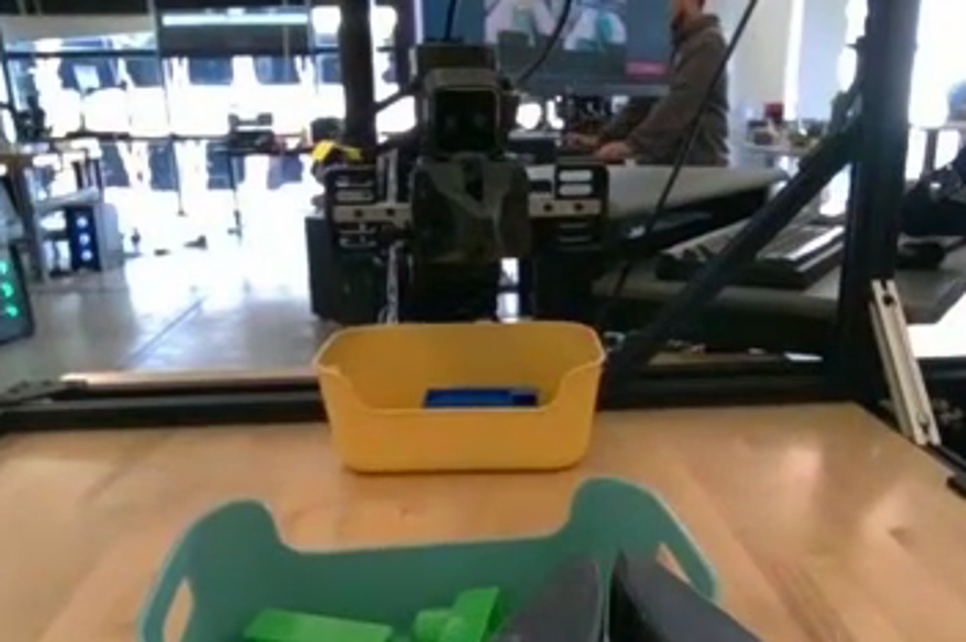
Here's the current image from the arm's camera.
Query: how long is the yellow bin
A rough figure will do.
Result: The estimate for the length of the yellow bin is 0.19 m.
Query: The yellow bin is how far from the camera? A rough figure will do.
Result: The depth at the yellow bin is 0.69 m.
Query: What's the depth to the green block near (314,635)? A rough figure will do.
Result: Seen from the camera, the green block near (314,635) lies at a depth of 0.35 m.
